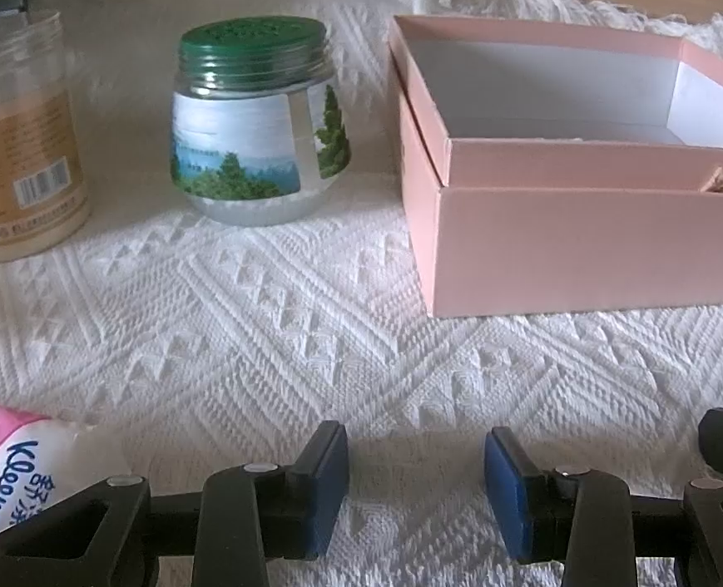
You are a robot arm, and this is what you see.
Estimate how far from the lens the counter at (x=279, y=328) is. 8.5 in.
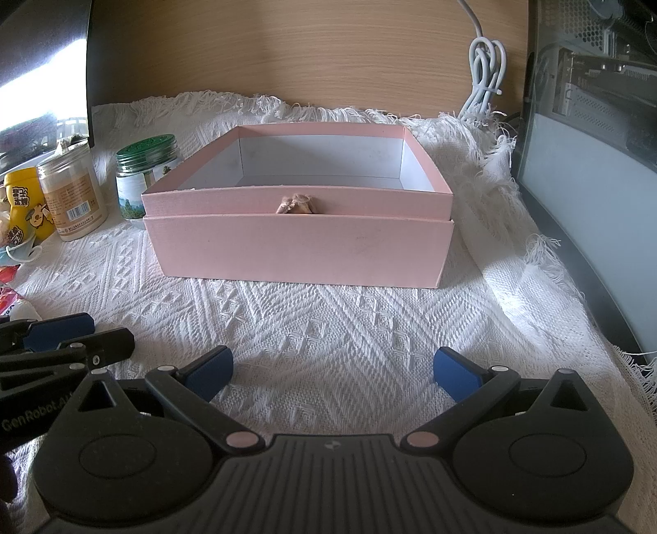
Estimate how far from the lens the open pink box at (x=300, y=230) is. 6.9 in.
